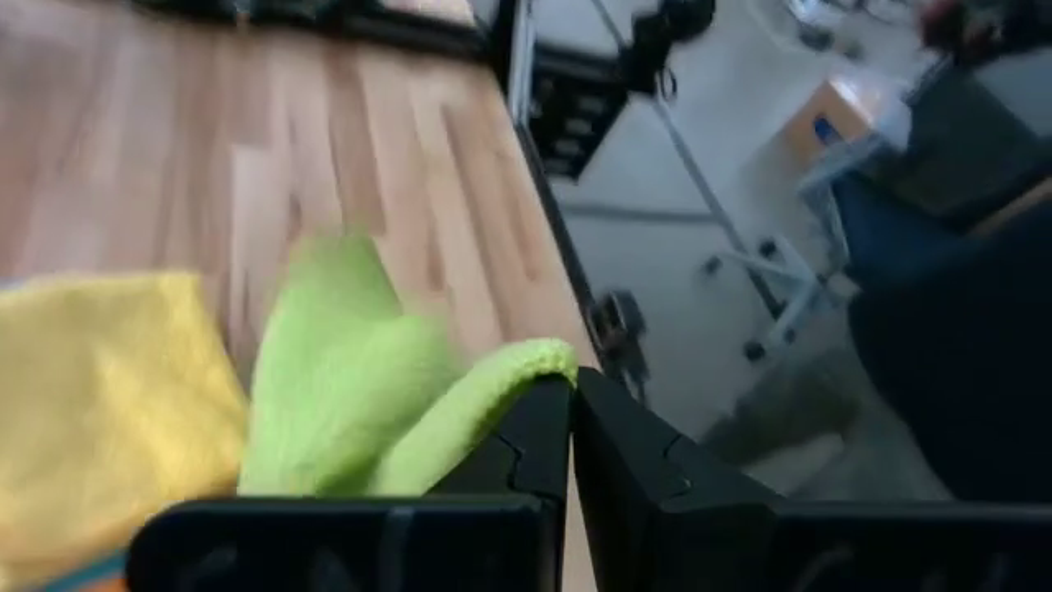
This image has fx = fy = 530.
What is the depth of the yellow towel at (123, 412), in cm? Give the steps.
Real span ≈ 14.6 cm
Endpoints: (123, 278), (123, 543)
Span in the image = 543 - 278 = 265 px
Depth = focal length · real span / span in the image = 530 · 14.6 / 265 = 29.2 cm
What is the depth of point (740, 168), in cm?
279.0
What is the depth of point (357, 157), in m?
0.552
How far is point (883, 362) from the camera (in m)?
0.750
